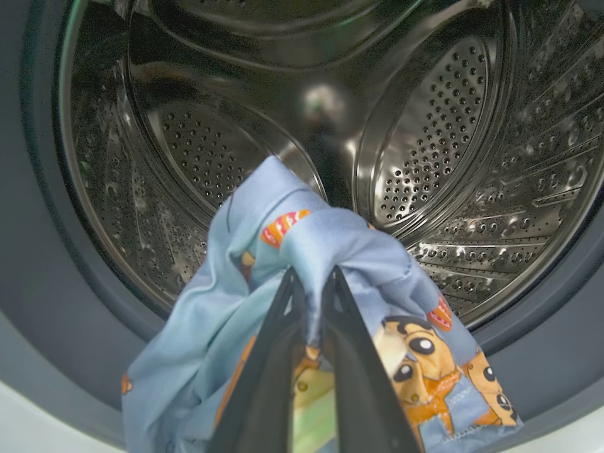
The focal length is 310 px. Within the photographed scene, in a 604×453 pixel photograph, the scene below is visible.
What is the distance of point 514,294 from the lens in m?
0.212

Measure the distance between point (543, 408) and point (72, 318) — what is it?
243mm

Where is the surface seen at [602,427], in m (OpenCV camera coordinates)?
(0.155, 0.105, 0.142)

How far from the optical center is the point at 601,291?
0.511 feet

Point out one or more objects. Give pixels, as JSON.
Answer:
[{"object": "perforated steel drum", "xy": [454, 156]}, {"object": "clothes", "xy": [354, 245]}]

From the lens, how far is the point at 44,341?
12.0 centimetres

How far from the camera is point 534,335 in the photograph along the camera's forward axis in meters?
0.181

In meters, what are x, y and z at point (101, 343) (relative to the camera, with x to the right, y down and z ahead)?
(-0.096, 0.057, 0.151)

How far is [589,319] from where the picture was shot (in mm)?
156

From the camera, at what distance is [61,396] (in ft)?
0.399

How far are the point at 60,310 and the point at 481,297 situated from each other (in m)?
0.269

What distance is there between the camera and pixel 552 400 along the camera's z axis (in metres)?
0.155

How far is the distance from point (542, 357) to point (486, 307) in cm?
5.8

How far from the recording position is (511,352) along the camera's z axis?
188 mm
